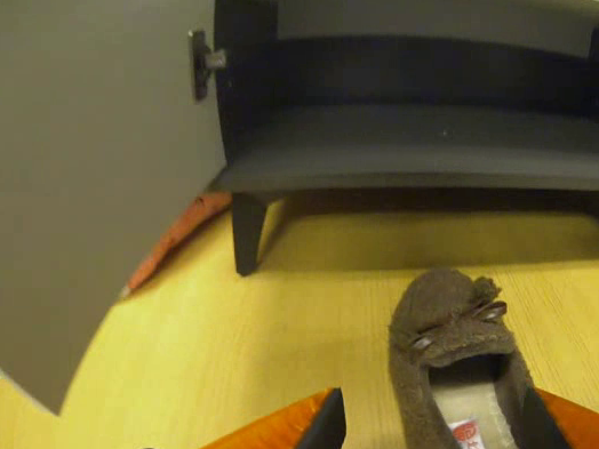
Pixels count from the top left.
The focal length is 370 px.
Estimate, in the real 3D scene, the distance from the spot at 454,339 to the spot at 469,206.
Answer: approx 31.6 centimetres
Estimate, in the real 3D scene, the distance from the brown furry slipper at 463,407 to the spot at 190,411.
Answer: approx 20.5 centimetres
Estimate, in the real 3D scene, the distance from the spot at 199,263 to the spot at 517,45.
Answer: approx 55.4 centimetres
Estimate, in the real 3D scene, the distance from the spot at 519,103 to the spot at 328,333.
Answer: approx 47.8 centimetres
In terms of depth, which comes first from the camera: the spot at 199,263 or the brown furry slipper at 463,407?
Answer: It looks like the brown furry slipper at 463,407 is nearer.
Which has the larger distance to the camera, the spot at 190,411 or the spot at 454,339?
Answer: The spot at 190,411, it's more distant.
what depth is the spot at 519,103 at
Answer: That's 46.5 centimetres.
